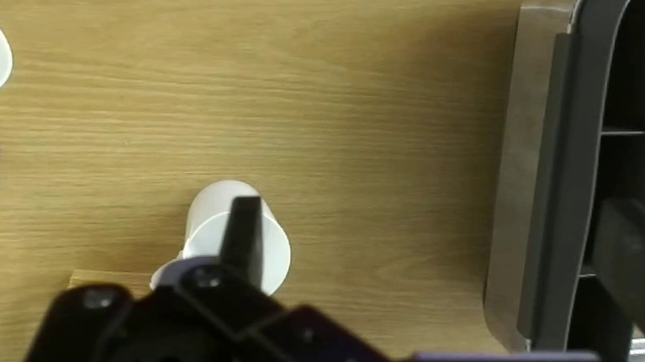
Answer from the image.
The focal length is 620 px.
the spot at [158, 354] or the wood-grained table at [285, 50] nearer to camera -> The spot at [158, 354]
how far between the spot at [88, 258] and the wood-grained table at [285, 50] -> Roughly 0.221 meters
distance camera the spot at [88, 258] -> Roughly 0.481 meters
